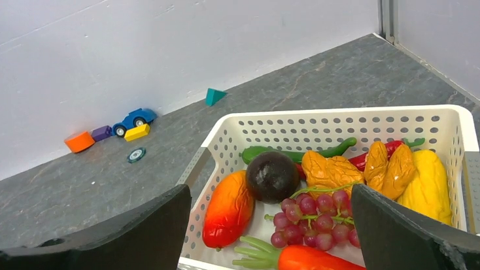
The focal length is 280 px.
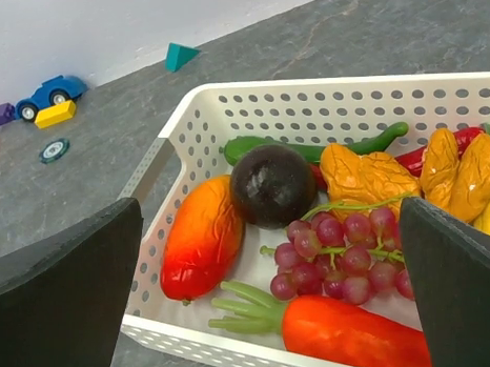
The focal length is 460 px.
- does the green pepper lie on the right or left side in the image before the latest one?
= right
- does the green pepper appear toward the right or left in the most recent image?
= right
